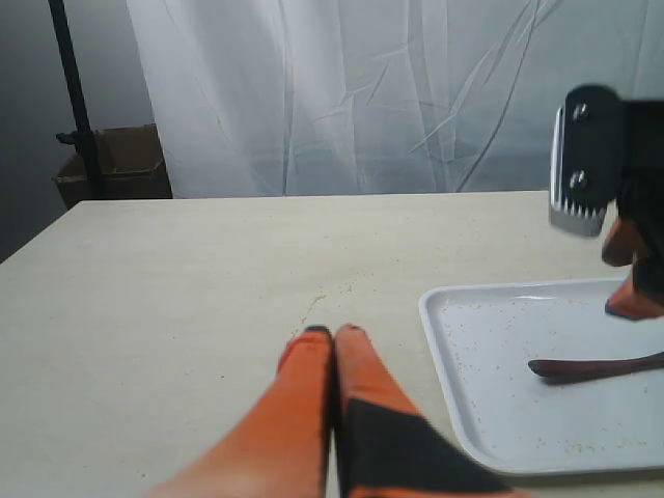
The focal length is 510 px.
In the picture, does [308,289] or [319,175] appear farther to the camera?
[319,175]

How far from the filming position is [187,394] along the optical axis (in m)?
0.403

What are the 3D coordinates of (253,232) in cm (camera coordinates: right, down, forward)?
(-9.7, 0.9, 65.0)

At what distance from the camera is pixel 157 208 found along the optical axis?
736 mm

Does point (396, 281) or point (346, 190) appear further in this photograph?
point (346, 190)

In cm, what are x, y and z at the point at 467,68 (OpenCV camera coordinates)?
(20.6, -23.6, 77.0)

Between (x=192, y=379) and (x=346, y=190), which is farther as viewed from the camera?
(x=346, y=190)

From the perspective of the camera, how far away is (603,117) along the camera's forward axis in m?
0.225

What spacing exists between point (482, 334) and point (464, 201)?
0.288 m

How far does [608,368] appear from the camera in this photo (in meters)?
0.389

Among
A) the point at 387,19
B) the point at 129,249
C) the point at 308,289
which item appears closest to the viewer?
the point at 308,289

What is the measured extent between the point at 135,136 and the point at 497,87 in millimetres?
674

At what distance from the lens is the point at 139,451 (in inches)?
14.15

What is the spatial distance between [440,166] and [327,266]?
356 mm

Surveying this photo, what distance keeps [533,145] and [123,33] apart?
78.1 centimetres

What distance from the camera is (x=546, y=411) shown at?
0.363 m

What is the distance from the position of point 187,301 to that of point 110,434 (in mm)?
164

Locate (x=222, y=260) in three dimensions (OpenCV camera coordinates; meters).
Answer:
(-0.124, 0.040, 0.590)

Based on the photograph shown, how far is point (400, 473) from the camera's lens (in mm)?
64

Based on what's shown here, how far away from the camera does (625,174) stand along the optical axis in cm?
22.4

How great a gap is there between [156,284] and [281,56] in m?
0.407

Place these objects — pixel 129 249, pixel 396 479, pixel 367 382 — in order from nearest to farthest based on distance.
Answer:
1. pixel 396 479
2. pixel 367 382
3. pixel 129 249

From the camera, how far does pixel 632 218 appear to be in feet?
0.801
